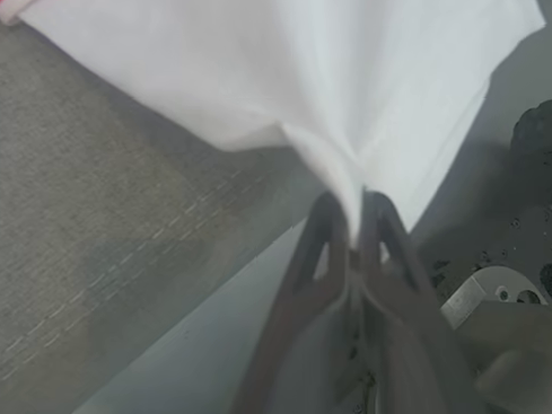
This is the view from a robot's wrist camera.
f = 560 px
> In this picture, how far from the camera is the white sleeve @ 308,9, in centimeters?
13.9
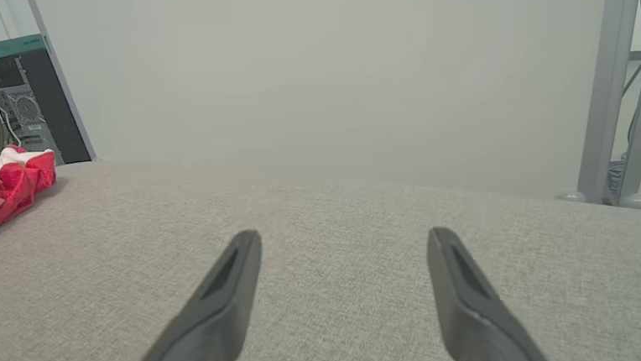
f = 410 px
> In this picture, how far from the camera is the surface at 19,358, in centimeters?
18.6
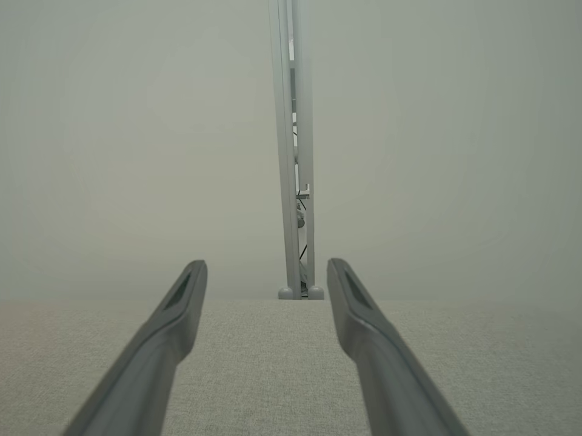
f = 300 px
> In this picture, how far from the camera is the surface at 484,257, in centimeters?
67.6
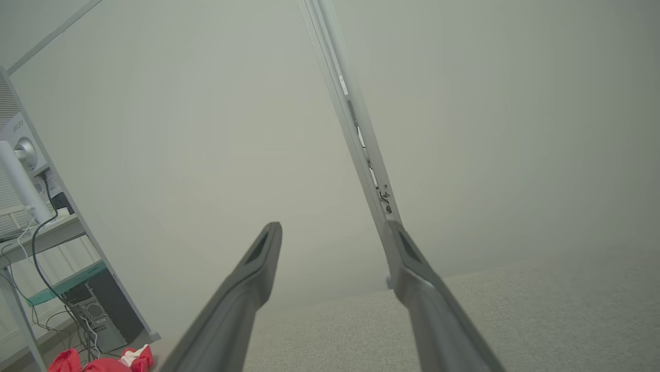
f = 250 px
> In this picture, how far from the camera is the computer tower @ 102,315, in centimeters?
115.5
